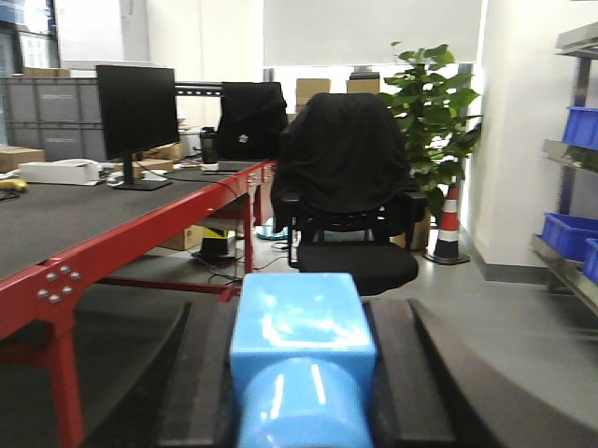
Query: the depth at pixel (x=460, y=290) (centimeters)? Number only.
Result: 260.2
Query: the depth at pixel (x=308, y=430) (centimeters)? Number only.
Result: 7.7
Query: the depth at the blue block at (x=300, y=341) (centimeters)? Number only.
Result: 9.0
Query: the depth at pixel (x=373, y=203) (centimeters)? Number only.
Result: 210.1
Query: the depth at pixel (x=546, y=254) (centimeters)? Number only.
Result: 230.0
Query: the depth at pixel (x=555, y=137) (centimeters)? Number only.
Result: 243.7
